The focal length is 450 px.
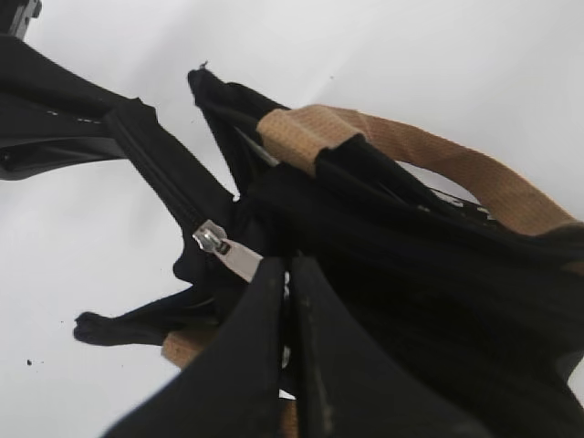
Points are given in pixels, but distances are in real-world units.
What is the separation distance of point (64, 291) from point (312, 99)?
25.5 centimetres

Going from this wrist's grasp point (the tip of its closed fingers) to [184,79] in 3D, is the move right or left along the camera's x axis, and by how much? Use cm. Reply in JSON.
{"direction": "left", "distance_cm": 9.2}

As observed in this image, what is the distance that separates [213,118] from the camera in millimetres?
186

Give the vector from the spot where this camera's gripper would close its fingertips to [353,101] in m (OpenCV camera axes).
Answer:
(0.048, -0.105, 0.231)

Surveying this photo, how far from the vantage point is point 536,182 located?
1.048ft

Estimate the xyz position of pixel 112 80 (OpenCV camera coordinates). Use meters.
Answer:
(-0.159, -0.107, 0.396)

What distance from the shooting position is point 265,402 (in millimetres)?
62

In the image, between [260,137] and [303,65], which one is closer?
[260,137]

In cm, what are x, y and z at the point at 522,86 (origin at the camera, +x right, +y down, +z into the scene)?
(16.7, -8.5, 33.0)

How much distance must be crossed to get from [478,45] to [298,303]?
1.030 ft

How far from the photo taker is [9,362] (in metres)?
0.368

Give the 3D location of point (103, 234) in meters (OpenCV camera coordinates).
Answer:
(-0.156, 0.026, 0.369)

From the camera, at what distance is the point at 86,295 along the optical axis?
36.4 centimetres

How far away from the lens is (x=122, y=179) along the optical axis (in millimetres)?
372

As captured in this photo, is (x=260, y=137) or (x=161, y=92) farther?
(x=161, y=92)

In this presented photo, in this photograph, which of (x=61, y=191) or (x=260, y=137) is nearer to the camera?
(x=260, y=137)

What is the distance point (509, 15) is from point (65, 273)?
40.3cm

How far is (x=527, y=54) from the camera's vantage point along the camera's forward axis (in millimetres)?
332

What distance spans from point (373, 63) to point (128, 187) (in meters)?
0.222

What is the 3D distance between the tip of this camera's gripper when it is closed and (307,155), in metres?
0.063

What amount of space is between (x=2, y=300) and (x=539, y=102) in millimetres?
451

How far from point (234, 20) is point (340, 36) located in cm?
9.3

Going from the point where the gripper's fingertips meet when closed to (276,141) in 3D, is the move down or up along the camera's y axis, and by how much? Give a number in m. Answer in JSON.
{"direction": "up", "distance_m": 0.049}

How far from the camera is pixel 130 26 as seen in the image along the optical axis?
0.399 metres

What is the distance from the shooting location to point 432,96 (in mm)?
341
